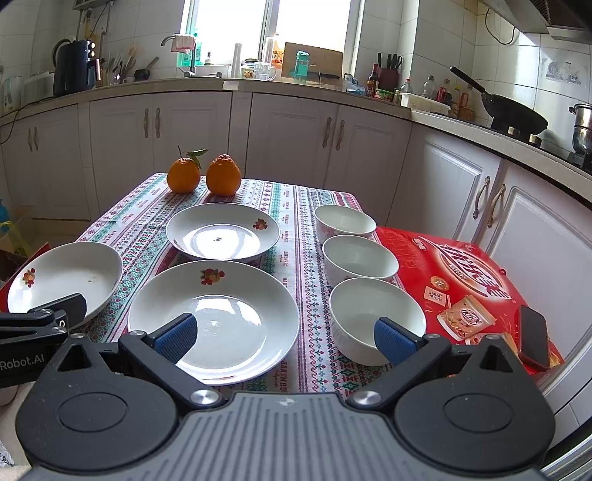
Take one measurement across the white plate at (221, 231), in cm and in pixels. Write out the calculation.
True size ~ 18.3 cm
Opposite edges: (166, 228), (279, 234)
Size in pixels = sqrt((279 - 166)**2 + (234 - 228)**2) = 113 px
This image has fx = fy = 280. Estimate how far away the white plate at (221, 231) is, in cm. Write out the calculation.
Distance from the camera = focal length * true size / size in pixels = 280 * 18.3 / 113 = 45.3 cm
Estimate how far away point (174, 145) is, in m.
1.141
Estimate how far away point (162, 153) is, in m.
1.158
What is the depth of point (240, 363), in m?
0.256
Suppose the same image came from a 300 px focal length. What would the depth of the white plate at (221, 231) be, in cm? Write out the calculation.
Distance from the camera = focal length * true size / size in pixels = 300 * 18.3 / 113 = 48.6 cm
